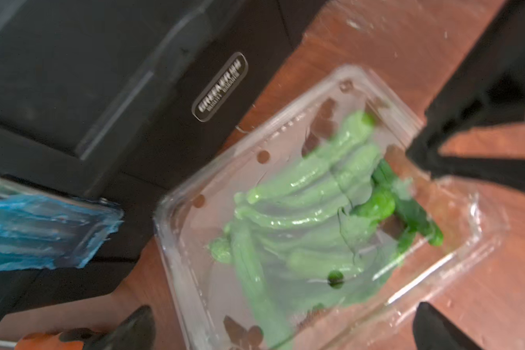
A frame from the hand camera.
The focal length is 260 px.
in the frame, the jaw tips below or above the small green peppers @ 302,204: below
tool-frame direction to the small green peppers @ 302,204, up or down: down
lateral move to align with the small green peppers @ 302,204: 12mm to the right
